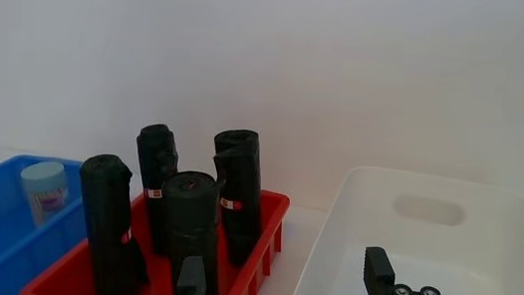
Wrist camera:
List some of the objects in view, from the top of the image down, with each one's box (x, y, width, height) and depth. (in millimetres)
- black plastic bag roll: [136, 125, 41, 130]; 423 mm
- black plastic bag roll: [214, 130, 47, 136]; 400 mm
- small white container: [21, 161, 48, 65]; 487 mm

